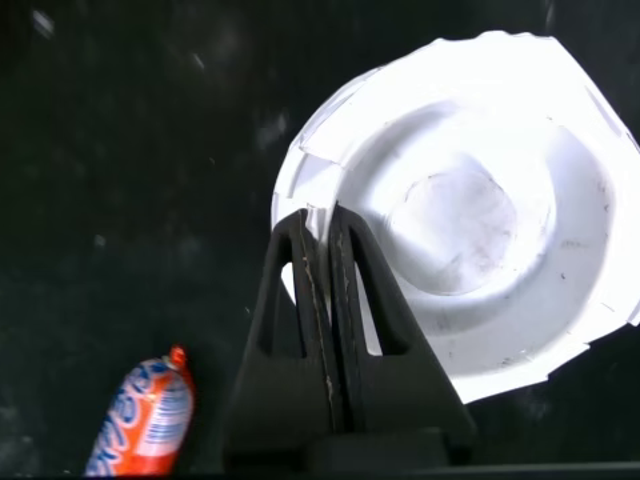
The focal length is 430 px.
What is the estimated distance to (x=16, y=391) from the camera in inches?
6.37

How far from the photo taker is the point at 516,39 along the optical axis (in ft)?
0.387

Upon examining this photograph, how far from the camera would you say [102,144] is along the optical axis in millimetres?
151

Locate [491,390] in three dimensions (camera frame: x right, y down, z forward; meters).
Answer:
(0.050, 0.044, 0.132)

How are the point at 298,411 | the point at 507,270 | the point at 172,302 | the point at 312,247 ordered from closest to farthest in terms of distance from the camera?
the point at 298,411
the point at 312,247
the point at 507,270
the point at 172,302

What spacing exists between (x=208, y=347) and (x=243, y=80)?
3.97 inches

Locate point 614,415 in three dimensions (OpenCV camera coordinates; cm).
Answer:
(11.1, 6.7, 17.3)

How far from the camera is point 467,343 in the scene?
0.447ft

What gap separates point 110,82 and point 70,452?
0.486ft

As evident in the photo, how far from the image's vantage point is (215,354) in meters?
0.165

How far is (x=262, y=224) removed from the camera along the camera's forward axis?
0.522 ft

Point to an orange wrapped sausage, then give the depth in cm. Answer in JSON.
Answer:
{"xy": [143, 423], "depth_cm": 14.0}

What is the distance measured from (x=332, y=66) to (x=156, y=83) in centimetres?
6.3

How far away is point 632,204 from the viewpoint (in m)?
0.126

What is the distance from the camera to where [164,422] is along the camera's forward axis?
0.469ft

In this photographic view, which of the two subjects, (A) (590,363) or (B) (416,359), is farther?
(A) (590,363)

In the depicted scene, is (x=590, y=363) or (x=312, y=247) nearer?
(x=312, y=247)

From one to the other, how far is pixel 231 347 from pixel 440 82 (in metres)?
0.117
